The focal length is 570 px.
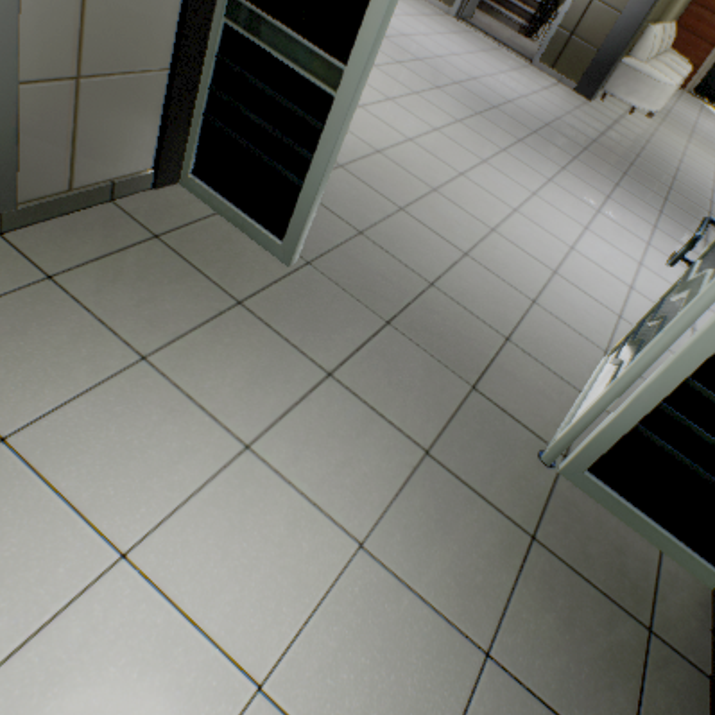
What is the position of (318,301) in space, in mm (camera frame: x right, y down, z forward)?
(-177, -270, 2655)

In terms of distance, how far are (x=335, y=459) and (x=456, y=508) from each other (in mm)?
482

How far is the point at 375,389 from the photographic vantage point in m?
2.42

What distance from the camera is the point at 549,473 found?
246 cm

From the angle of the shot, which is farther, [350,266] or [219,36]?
[350,266]

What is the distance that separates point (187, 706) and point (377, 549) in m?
0.68

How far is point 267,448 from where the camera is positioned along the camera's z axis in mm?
2052

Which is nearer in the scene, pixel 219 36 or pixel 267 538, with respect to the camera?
pixel 267 538

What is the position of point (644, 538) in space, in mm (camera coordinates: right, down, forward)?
(1194, 737, 2411)

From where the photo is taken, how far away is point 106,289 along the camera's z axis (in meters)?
2.26

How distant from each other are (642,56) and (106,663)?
9.60 meters

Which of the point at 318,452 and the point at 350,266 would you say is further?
the point at 350,266

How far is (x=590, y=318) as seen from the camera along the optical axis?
11.4 ft

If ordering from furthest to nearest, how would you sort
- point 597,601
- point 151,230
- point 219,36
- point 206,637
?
point 151,230, point 219,36, point 597,601, point 206,637

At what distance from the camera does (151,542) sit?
172cm

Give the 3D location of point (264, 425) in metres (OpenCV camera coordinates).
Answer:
(-0.33, 0.23, 2.11)

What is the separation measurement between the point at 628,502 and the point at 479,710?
43.0 inches

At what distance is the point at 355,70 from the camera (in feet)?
6.82

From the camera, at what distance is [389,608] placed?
6.04 feet

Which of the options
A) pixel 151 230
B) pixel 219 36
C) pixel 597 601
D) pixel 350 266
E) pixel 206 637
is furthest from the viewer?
pixel 350 266

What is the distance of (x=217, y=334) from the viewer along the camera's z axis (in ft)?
7.58

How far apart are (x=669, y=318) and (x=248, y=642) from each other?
1866 mm

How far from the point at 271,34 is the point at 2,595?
2067 mm
